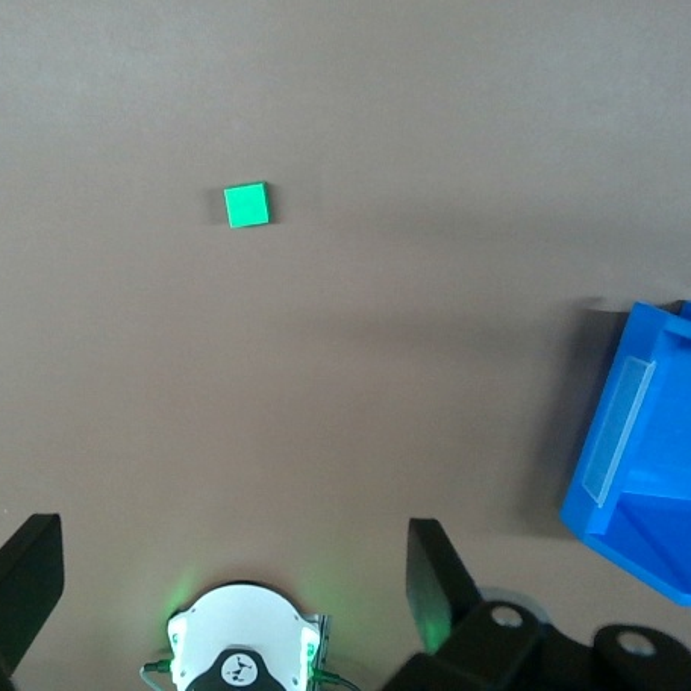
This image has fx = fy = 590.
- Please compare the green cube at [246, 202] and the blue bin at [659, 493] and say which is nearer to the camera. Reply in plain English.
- The nearer to the camera, of the green cube at [246, 202] and the blue bin at [659, 493], is the green cube.
